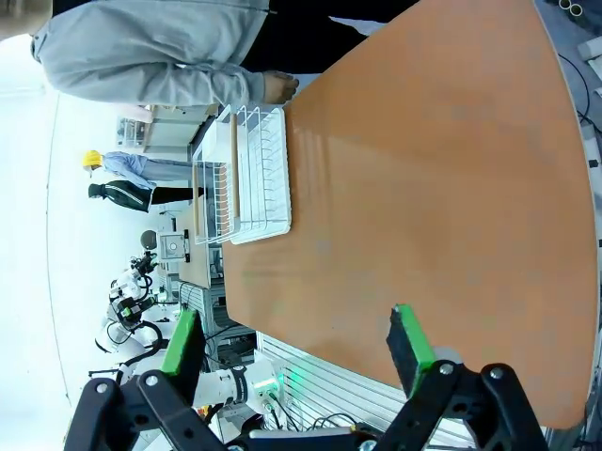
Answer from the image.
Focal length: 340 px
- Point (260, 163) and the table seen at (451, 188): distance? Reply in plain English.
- The vector from point (260, 163) to the table seen at (451, 188) has a length of 61.8 cm.
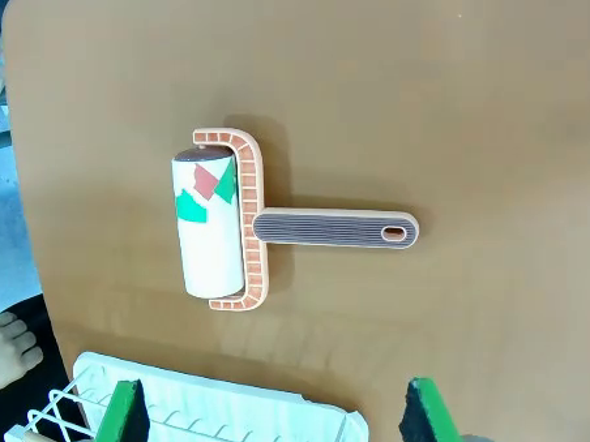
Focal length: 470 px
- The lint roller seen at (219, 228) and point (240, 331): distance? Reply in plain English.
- The vector from the lint roller seen at (219, 228) to point (240, 331) has a length of 11.1 cm.
